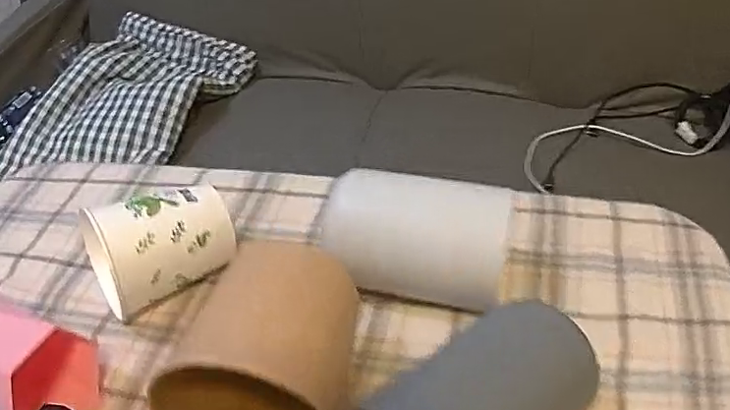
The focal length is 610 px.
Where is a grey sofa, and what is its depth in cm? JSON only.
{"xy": [423, 21], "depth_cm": 88.8}
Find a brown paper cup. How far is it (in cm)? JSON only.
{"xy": [266, 365], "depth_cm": 22.8}
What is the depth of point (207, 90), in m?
0.902
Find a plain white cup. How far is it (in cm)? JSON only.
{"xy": [419, 237], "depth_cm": 31.4}
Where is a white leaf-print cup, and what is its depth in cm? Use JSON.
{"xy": [160, 247], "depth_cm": 32.9}
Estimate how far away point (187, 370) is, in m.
0.271
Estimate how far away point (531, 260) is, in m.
0.375
